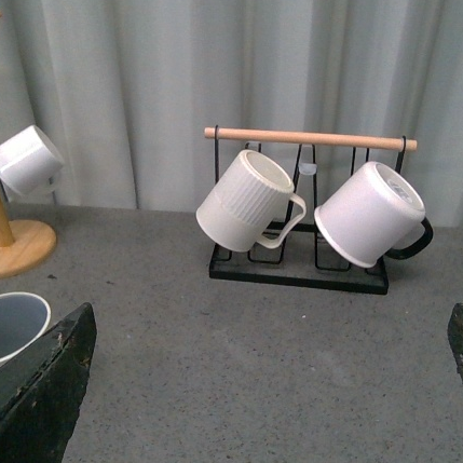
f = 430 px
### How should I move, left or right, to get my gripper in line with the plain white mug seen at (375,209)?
Right.

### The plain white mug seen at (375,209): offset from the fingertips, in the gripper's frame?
Right 14.4 cm; down 14.7 cm; forward 31.6 cm.

